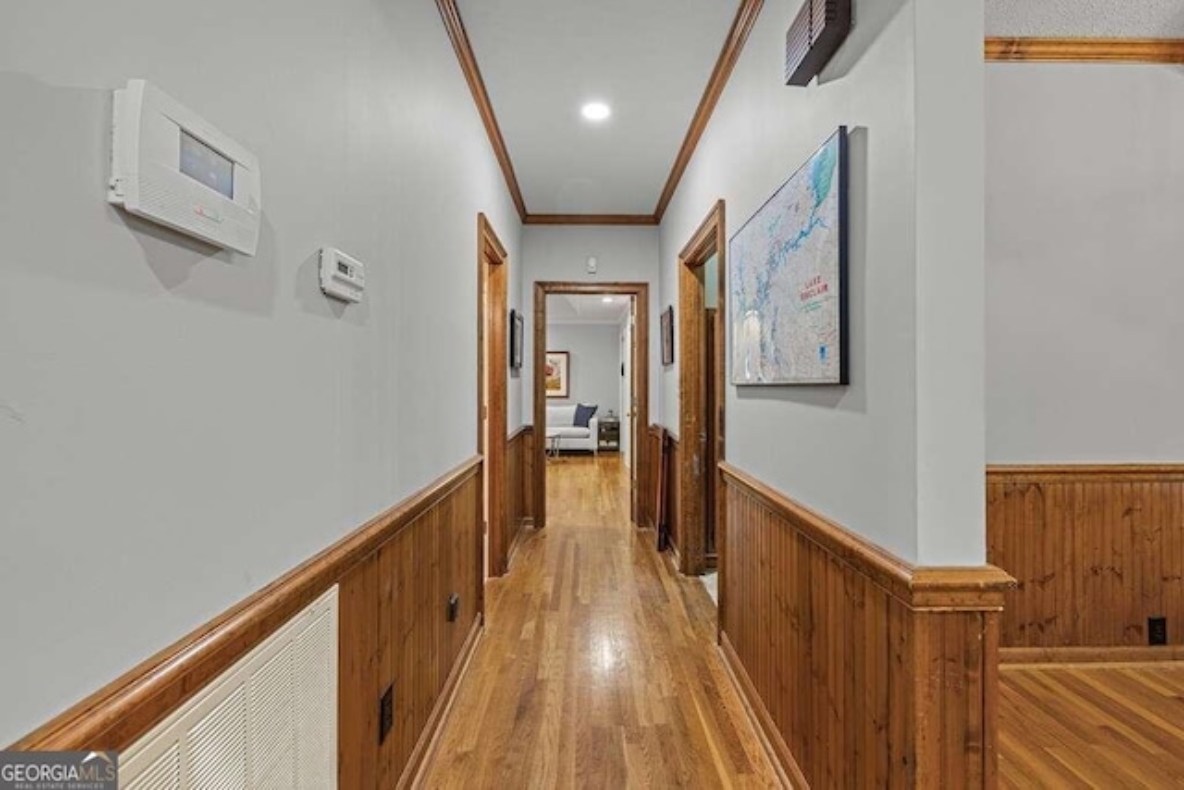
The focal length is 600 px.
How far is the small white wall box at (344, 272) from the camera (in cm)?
126.3
